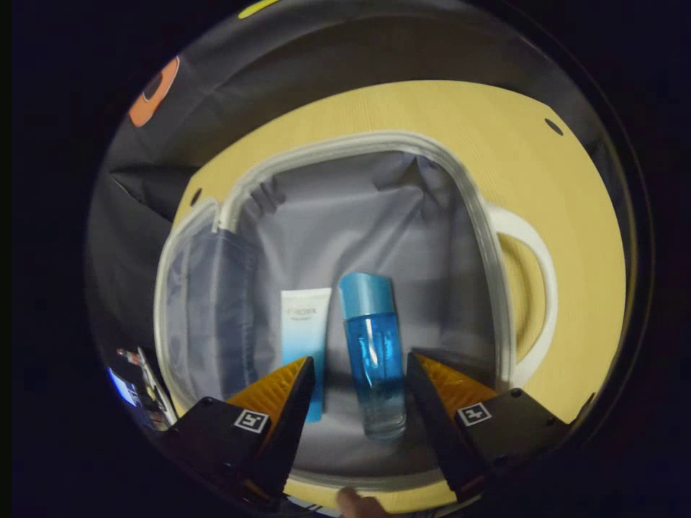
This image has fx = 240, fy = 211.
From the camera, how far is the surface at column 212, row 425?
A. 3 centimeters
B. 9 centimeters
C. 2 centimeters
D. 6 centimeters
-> D
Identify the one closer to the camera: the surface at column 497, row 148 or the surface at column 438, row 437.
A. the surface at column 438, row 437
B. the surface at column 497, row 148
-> A
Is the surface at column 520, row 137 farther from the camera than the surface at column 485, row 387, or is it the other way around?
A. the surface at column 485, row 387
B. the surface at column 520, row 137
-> B
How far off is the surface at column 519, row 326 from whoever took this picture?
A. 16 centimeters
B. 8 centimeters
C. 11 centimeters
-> A
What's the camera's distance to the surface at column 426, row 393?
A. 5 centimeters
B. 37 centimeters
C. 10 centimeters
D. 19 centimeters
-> C
